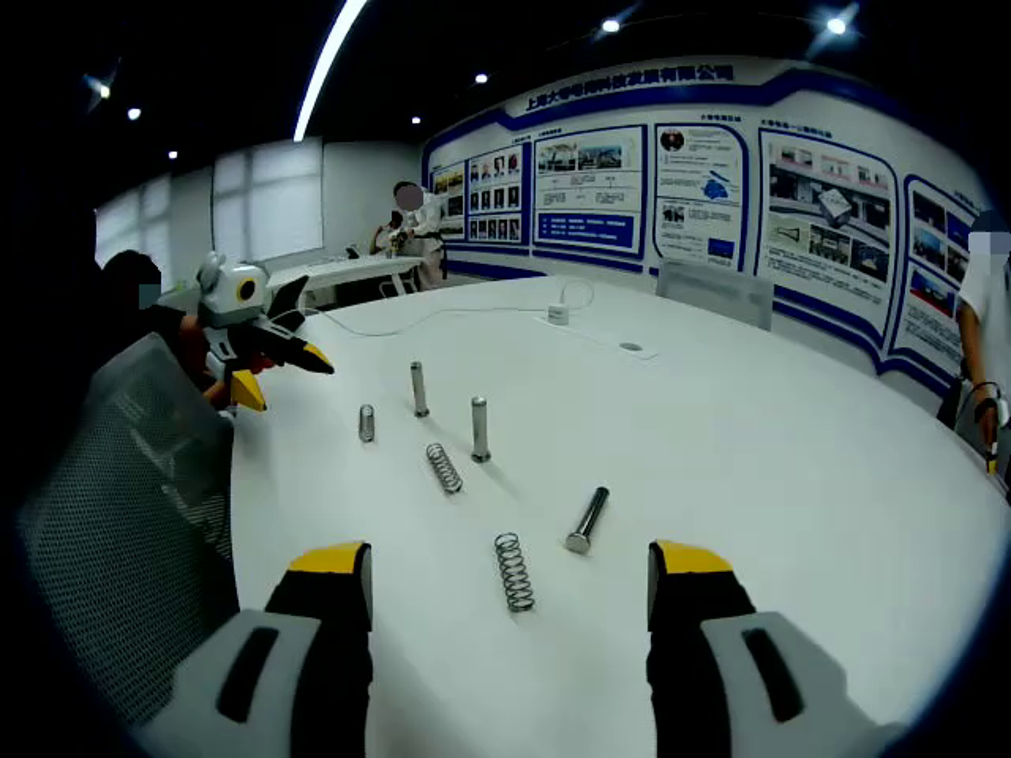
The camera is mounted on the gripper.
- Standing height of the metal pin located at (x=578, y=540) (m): 0.015
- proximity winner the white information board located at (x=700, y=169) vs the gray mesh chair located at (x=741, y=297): gray mesh chair
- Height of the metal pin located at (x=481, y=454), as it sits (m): 0.055
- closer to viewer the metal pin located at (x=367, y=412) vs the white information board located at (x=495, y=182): metal pin
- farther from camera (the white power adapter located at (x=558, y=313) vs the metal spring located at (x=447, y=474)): white power adapter
